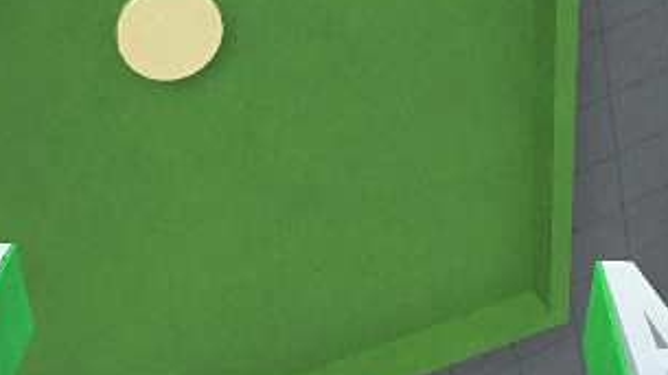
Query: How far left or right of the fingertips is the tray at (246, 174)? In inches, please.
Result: left 0.7 inches
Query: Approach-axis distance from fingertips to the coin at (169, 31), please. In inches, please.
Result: approximately 2.4 inches
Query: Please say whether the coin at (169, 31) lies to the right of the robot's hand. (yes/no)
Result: no
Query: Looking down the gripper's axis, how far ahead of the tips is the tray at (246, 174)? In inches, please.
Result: approximately 2.7 inches
